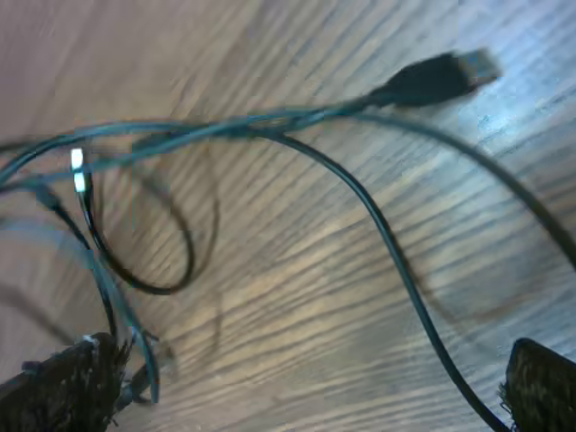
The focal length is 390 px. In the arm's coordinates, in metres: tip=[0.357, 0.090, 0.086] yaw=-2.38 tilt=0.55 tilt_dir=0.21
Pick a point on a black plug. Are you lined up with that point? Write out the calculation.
Black plug: at (437, 79)
Where the gripper would land: (418, 263)
Error right in the picture: about 0.005 m
Error up in the picture: about 0.081 m
Picture right, in the arm's axes = (cos(yaw), sin(yaw)) = (cos(-2.38), sin(-2.38)) = (-0.724, -0.690)
Picture up, in the arm's axes = (-sin(yaw), cos(yaw)) = (0.690, -0.724)
Move = error right * picture right + error up * picture up = 0.005 * (-0.724, -0.690) + 0.081 * (0.690, -0.724) = (0.052, -0.062) m
Goal = tip + move = (0.357, 0.090) + (0.052, -0.062) = (0.409, 0.028) m
Distance to move = sqrt(0.052^2 + (-0.062)^2) = 0.081 m
Lined up (within 0.02 m)? 0.081 >= 0.02, so no
